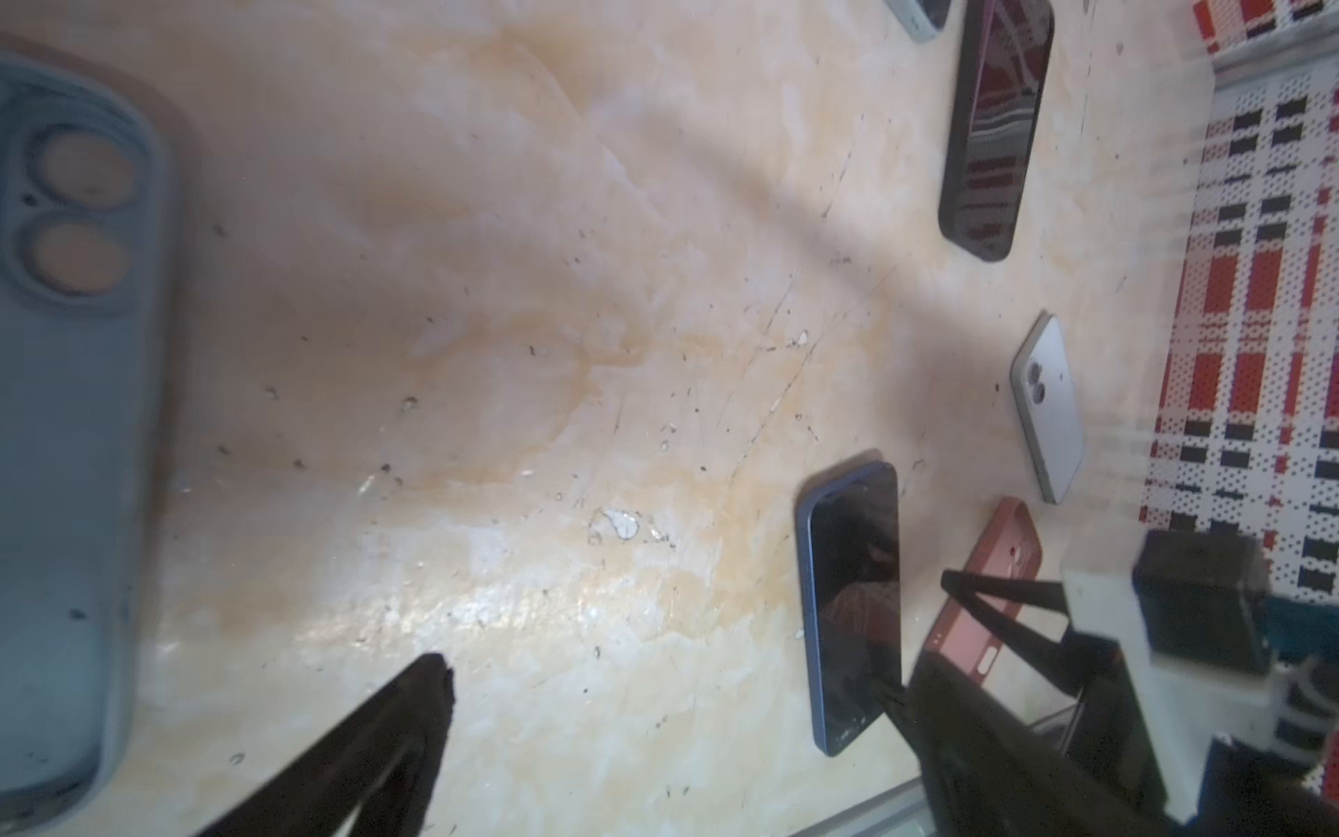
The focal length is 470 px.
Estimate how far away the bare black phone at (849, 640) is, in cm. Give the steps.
True size ~ 14.7 cm
Edges: (845, 474), (852, 740)
Size in pixels = sqrt((852 - 845)**2 + (740 - 474)**2) = 266 px
Depth = focal length * true size / size in pixels = 470 * 14.7 / 266 = 26.0 cm
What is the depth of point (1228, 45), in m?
0.567
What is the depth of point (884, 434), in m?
0.269
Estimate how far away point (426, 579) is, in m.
0.147
